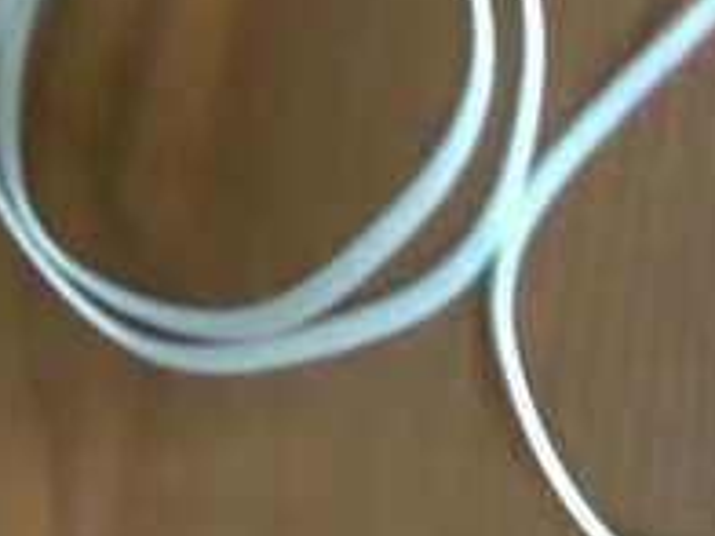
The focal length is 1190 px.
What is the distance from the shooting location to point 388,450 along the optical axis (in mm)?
228

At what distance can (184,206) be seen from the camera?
0.794 ft

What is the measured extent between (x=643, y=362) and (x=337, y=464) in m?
0.060

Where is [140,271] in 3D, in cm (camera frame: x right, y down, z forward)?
(-4.6, 0.1, 24.4)

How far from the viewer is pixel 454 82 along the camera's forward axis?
23.0cm

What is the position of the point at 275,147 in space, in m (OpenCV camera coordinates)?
(-0.017, -0.024, 0.238)

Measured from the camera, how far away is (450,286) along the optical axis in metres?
0.227

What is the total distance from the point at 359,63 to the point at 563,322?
6.3cm

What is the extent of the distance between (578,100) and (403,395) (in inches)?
2.50

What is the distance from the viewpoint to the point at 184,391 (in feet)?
0.786

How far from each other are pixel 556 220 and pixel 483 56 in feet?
0.111

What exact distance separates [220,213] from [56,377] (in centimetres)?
5.1

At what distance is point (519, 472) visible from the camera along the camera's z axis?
0.222 m

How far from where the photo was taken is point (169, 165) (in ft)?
0.800

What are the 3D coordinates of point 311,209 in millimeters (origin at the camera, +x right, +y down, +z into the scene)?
(-10, -11, 235)

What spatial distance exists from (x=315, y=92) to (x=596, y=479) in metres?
0.090

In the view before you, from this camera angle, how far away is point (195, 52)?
0.244 meters

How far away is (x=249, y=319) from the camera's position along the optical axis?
23.7cm
